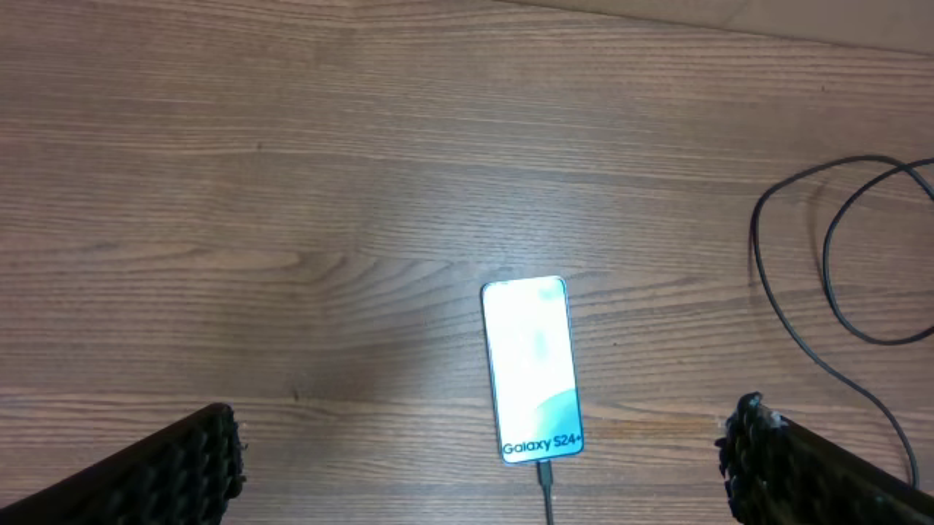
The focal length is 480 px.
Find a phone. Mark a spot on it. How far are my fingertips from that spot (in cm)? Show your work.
Where the fingertips would meet: at (463, 431), depth ≈ 9.5 cm
Phone: at (527, 311), depth ≈ 42.1 cm
Ahead = object depth - fingertip depth = 42.1 - 9.5 = 32.6 cm
Right of the fingertips ≈ 5.3 cm
Down from the fingertips ≈ 0.9 cm
Distance = √(ahead² + right² + down²) = √(32.6² + 5.3² + 0.9²) = 33.0 cm
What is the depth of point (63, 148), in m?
0.391
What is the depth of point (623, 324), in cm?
44.1
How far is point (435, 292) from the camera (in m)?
0.421
